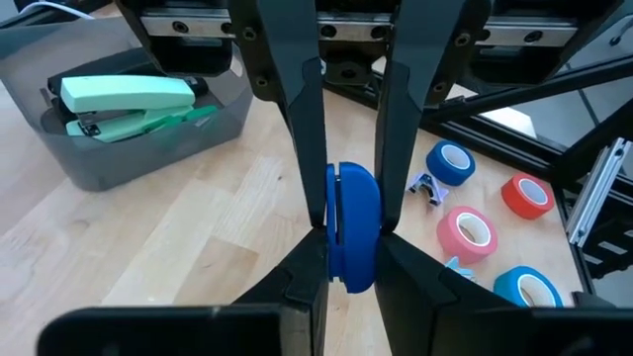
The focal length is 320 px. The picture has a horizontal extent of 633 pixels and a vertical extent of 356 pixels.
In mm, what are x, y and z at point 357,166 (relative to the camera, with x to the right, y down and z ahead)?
(11, -4, 96)

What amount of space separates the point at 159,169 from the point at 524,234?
440 millimetres

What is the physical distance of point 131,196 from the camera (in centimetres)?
29.3

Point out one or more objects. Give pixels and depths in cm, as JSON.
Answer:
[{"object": "green stapler", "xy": [125, 99], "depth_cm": 29.4}]

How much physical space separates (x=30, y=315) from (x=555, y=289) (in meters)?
0.464

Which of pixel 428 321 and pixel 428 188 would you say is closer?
pixel 428 321

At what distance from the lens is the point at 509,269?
0.366 m

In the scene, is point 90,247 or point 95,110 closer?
point 90,247

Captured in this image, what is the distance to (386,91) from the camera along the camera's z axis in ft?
0.332

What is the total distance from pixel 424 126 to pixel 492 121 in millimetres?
126

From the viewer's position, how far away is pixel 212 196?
12.47 inches

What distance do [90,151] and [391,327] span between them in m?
0.266

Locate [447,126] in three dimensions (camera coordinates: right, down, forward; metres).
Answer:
(0.191, -0.083, 0.476)

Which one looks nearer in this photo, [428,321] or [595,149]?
[428,321]

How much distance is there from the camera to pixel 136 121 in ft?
1.047

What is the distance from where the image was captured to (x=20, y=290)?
227 millimetres

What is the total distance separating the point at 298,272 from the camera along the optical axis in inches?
2.86

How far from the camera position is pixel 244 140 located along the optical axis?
0.372 m
